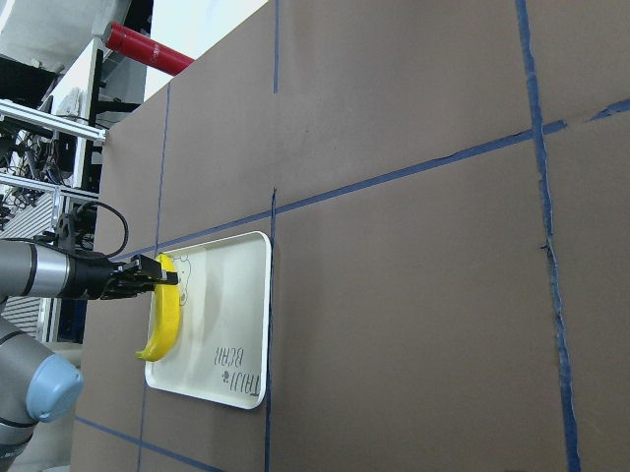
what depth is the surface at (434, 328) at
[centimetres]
48.0cm
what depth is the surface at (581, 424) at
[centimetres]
37.0cm
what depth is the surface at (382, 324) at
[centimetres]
52.9cm
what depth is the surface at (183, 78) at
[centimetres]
103.1cm
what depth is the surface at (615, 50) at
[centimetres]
39.5cm
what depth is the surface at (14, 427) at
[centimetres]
57.6cm
